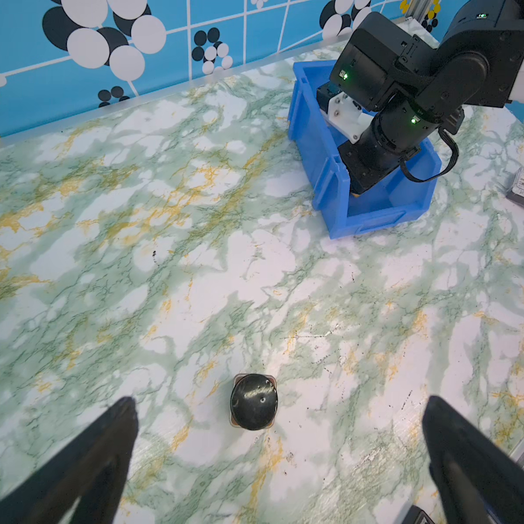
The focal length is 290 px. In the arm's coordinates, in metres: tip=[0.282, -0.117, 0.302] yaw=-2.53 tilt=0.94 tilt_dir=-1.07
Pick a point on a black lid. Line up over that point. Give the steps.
Black lid: at (253, 401)
Where the gripper would land: (239, 409)
Error right in the image ~ 0.012 m
Error up in the image ~ 0.005 m
Image right, in the arm's axes = (cos(yaw), sin(yaw)) = (cos(-2.53), sin(-2.53)) = (-0.819, -0.574)
Image up, in the arm's axes = (-sin(yaw), cos(yaw)) = (0.574, -0.819)
Move = error right * image right + error up * image up = 0.012 * (-0.819, -0.574) + 0.005 * (0.574, -0.819) = (-0.007, -0.011) m
New position = tip + move = (0.282, -0.117) + (-0.007, -0.011) = (0.275, -0.128) m
Length of the move = sqrt((-0.007)**2 + (-0.011)**2) = 0.013 m
Lined up already (within 0.02 m)? 0.013 < 0.02, so yes
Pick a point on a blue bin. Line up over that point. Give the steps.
Blue bin: at (363, 218)
Where the gripper would land: (239, 409)
Error right in the image ~ 0.167 m
Error up in the image ~ 0.226 m
Image right, in the arm's axes = (cos(yaw), sin(yaw)) = (cos(-2.53), sin(-2.53)) = (-0.819, -0.574)
Image up, in the arm's axes = (-sin(yaw), cos(yaw)) = (0.574, -0.819)
Move = error right * image right + error up * image up = 0.167 * (-0.819, -0.574) + 0.226 * (0.574, -0.819) = (-0.007, -0.281) m
New position = tip + move = (0.282, -0.117) + (-0.007, -0.281) = (0.275, -0.398) m
Length of the move = sqrt((-0.007)**2 + (-0.281)**2) = 0.281 m
Lined up already (within 0.02 m)? 0.281 >= 0.02, so no
